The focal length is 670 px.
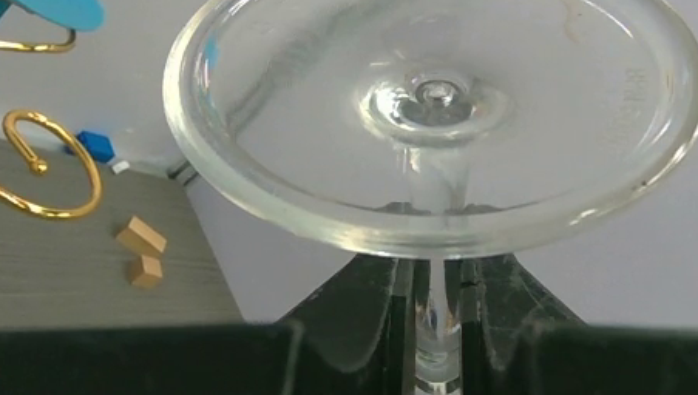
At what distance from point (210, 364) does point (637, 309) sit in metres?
0.762

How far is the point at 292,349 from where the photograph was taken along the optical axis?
4.2 centimetres

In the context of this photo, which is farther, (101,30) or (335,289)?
(101,30)

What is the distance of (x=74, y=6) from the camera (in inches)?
13.35

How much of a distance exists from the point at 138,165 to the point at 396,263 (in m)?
0.912

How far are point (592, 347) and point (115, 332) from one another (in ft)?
0.081

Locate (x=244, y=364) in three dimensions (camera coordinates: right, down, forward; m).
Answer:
(-0.005, 0.009, 0.036)

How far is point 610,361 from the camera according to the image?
1.28 inches

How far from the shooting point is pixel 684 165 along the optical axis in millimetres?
708

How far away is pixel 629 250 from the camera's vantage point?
72.6 cm

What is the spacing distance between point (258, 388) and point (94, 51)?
2.670ft

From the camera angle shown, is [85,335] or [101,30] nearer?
[85,335]

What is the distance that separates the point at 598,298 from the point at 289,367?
759mm

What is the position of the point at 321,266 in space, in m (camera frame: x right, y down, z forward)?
(-0.032, 0.090, 0.908)

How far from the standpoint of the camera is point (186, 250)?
923 mm

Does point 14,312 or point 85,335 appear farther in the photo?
point 14,312

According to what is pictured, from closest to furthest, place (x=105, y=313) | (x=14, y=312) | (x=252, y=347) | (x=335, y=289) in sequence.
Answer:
(x=252, y=347) < (x=335, y=289) < (x=14, y=312) < (x=105, y=313)

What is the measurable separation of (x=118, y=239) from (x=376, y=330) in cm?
78.8

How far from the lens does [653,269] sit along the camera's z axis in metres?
0.710

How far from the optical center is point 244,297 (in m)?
0.952

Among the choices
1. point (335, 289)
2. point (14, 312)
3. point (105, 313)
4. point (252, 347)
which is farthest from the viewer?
point (105, 313)

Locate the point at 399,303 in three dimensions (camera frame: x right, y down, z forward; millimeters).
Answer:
(7, 15, 95)

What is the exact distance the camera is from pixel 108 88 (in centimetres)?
84.3
